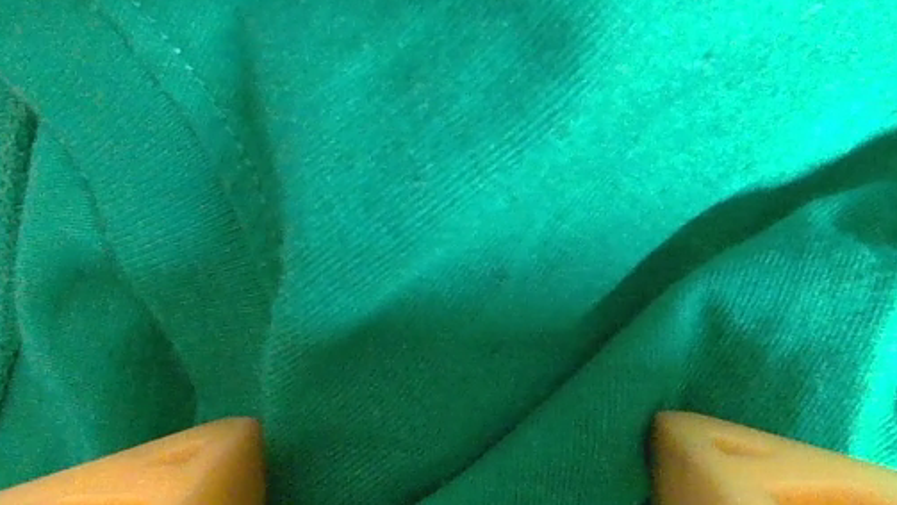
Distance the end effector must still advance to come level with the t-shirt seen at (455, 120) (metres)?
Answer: 0.008
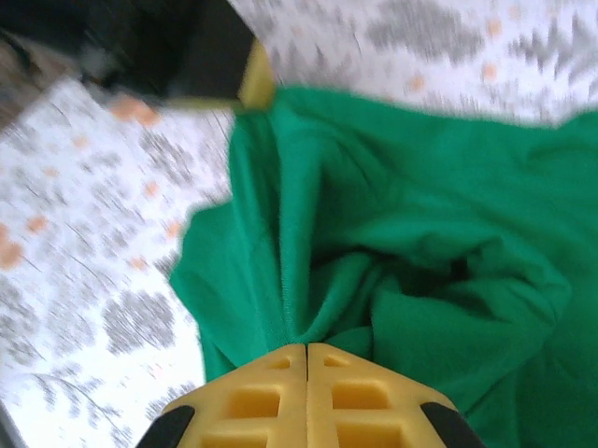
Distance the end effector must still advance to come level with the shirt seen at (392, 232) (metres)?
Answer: 0.105
